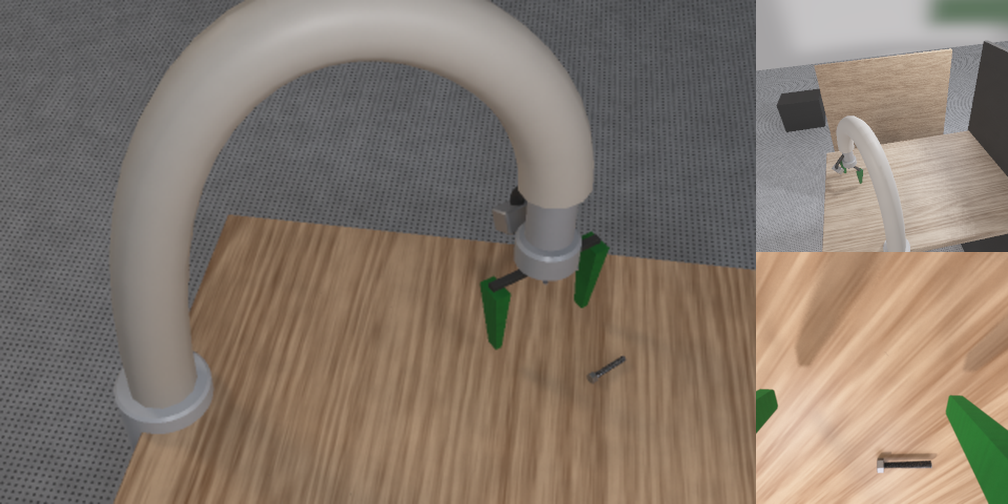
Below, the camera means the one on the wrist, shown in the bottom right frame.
(1) Is it the case that the bolt @ (x=902, y=465) lies farther from the camera than point (x=817, y=334)?
Solution: yes
(2) Point (x=814, y=410) or point (x=796, y=277): which one is nearer the camera?
Solution: point (x=796, y=277)
(3) Estimate the camera's range to point (x=909, y=490).
Solution: about 0.160 metres
(4) Is point (x=868, y=313) at less than 0.16 metres from the camera?
Solution: yes
(5) What is the true 3D distance from point (x=796, y=277) to the bolt @ (x=902, y=465)?
Solution: about 0.143 metres
